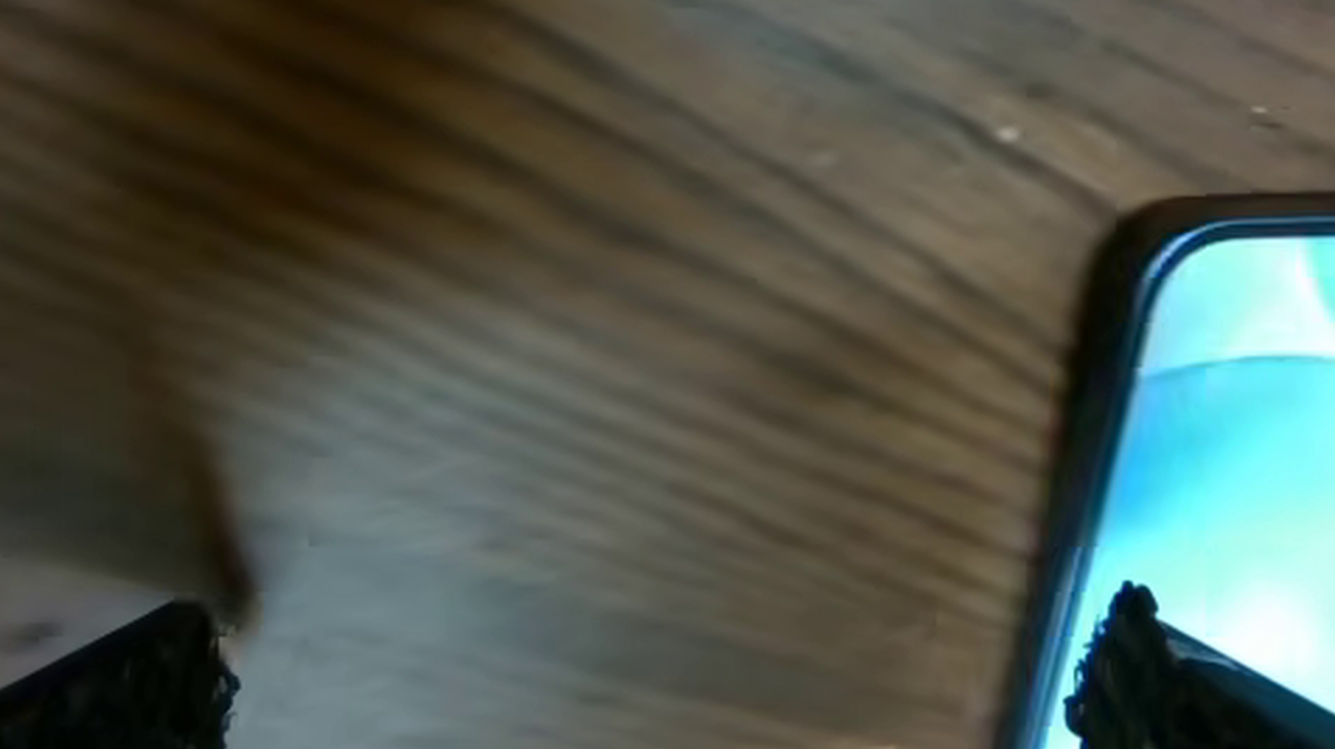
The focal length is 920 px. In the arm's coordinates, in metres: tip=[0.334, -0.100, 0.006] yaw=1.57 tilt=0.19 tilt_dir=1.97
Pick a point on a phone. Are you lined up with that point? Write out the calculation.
Phone: pixel (1313, 447)
Where the gripper would land: (641, 574)
Error right in the image ≈ 0.079 m
Error up in the image ≈ 0.015 m
Image right, in the arm's axes = (cos(yaw), sin(yaw)) = (cos(1.57), sin(1.57)) = (0.001, 1.000)
Image up, in the arm's axes = (-sin(yaw), cos(yaw)) = (-1.000, 0.001)
Move = error right × image right + error up × image up = 0.079 × (0.001, 1.000) + 0.015 × (-1.000, 0.001) = (-0.015, 0.079) m
Target = tip + move = (0.334, -0.100) + (-0.015, 0.079) = (0.319, -0.021) m
Distance to move = √((-0.015)² + 0.079²) = 0.080 m
Lined up (within 0.02 m)? 0.080 ≥ 0.02, so no
